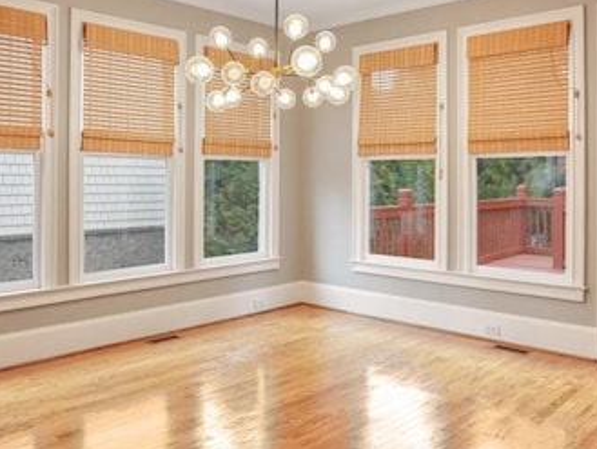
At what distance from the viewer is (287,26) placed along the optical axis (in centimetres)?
317

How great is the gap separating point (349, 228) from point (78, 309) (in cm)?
258

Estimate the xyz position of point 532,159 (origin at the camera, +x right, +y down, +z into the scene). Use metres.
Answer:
(1.86, -0.52, 4.75)

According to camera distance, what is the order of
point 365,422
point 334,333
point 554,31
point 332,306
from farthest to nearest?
point 332,306 > point 334,333 > point 554,31 > point 365,422

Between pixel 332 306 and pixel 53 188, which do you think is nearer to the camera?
pixel 53 188

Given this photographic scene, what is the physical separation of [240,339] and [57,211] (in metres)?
1.74

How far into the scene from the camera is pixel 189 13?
205 inches

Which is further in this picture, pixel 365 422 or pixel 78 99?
pixel 78 99

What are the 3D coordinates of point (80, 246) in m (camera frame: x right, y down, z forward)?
(-1.64, 0.15, 4.67)

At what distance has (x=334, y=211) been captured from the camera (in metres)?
6.10

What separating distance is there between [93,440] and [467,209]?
11.0 ft

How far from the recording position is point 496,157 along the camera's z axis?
194 inches

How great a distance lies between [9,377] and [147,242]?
1.47 metres

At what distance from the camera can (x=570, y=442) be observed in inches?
122

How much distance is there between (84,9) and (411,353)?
3.59 metres

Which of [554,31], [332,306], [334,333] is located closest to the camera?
[554,31]

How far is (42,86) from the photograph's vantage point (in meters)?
4.39

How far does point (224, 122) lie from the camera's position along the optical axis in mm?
5573

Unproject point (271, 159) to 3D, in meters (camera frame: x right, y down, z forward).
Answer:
(-0.27, -0.66, 6.05)

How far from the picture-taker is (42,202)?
4478mm

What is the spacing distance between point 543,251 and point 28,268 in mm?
3867

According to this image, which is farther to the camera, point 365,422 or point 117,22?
point 117,22

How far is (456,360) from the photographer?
4.46m
